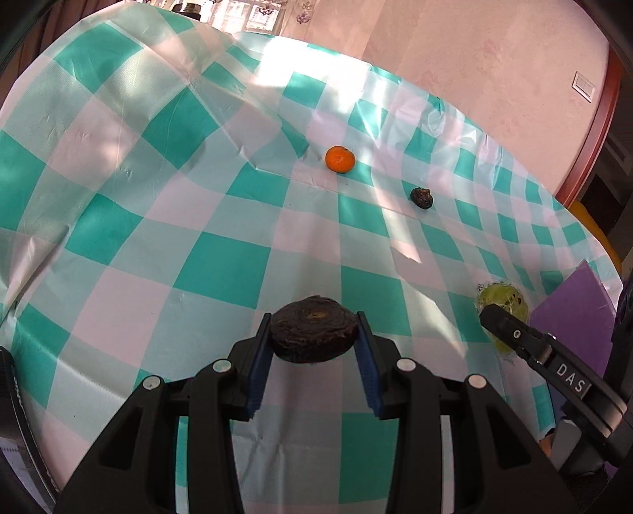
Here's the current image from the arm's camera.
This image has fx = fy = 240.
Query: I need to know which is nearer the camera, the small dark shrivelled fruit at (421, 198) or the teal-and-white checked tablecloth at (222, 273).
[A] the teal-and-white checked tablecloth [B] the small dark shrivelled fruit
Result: [A]
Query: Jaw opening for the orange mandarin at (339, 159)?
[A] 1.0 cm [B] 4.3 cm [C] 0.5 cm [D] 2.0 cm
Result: [B]
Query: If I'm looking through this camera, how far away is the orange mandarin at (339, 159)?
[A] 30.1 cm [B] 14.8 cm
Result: [A]
